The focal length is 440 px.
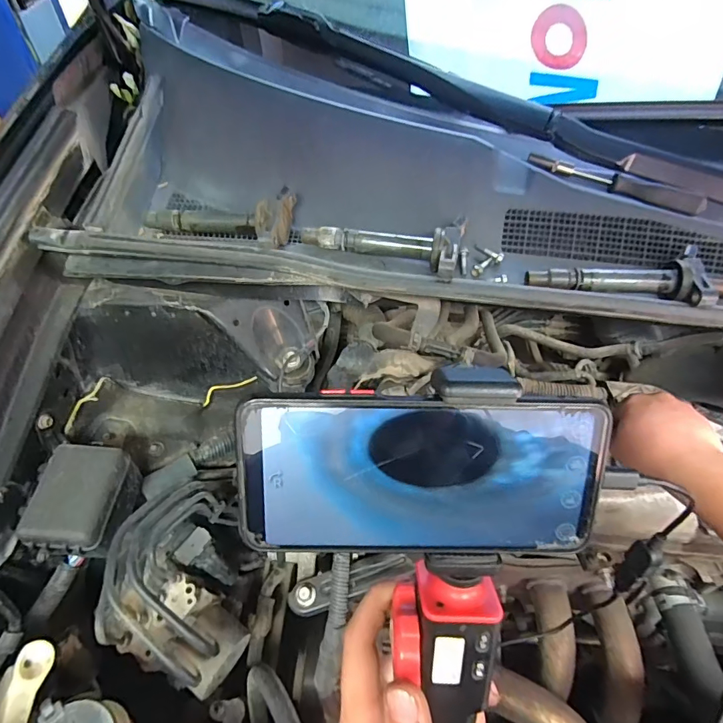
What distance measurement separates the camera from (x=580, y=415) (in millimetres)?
184

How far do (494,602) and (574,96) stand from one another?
1237mm

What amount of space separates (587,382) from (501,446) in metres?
0.55

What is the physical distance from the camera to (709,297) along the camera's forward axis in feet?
1.33

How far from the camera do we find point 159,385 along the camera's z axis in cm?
60.1

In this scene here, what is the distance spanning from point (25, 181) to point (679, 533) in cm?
83.5

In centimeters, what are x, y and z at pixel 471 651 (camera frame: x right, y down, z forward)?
(5.1, 13.3, 20.1)

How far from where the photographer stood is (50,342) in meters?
0.49

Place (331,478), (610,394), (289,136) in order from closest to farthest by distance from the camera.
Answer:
(331,478)
(289,136)
(610,394)

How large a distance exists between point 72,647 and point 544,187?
66.3cm

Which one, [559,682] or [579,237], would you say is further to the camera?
[559,682]

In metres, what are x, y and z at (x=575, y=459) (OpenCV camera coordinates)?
(0.093, 0.043, 0.190)

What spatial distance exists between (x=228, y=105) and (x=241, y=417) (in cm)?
48.7

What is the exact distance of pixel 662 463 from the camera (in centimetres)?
38.6

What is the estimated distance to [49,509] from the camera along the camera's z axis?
422 millimetres

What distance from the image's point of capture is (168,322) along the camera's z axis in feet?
1.77

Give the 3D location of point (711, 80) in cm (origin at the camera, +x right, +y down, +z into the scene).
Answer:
(87.7, -70.3, 109.1)

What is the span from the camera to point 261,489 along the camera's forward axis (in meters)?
0.19

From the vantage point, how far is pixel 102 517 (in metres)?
0.43

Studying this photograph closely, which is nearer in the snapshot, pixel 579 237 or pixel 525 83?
pixel 579 237

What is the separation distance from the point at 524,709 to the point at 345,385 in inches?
16.08

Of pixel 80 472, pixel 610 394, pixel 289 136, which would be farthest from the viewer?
pixel 610 394

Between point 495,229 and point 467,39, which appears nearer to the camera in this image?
point 495,229
